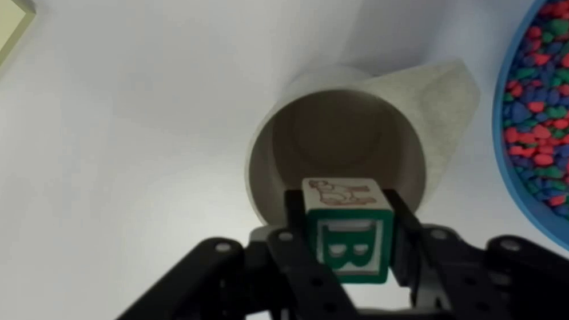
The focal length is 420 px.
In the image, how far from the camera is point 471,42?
0.250m

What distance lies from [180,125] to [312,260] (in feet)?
0.654

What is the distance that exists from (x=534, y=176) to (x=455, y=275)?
0.483 feet

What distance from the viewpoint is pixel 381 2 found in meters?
0.249

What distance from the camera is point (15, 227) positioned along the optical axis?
326 mm

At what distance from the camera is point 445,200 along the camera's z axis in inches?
11.06

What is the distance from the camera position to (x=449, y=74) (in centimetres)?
17.6

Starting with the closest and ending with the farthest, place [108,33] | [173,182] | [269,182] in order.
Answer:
[269,182]
[108,33]
[173,182]

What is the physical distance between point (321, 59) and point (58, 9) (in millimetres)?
175

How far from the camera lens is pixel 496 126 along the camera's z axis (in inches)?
7.68

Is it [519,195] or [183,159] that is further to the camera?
[183,159]

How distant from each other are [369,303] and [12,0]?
0.321 metres

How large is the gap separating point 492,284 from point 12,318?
40.0cm

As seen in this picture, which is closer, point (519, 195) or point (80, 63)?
point (519, 195)

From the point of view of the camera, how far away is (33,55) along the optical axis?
0.281 m

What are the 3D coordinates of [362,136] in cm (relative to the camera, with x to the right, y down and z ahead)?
(4.8, -1.5, 26.5)

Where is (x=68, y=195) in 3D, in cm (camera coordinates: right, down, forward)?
(-16.4, 2.7, 31.2)

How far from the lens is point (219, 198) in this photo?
0.298m

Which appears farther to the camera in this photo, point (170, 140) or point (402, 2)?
point (170, 140)

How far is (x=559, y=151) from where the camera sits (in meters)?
0.215

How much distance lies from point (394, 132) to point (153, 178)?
0.169 m

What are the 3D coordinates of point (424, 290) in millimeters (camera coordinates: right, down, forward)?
(38, 35, 115)

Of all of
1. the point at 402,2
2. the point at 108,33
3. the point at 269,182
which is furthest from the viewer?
the point at 108,33
